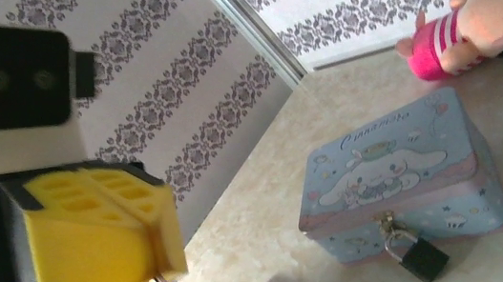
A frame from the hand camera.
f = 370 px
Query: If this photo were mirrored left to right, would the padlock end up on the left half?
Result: yes
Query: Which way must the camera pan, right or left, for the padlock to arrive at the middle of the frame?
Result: right
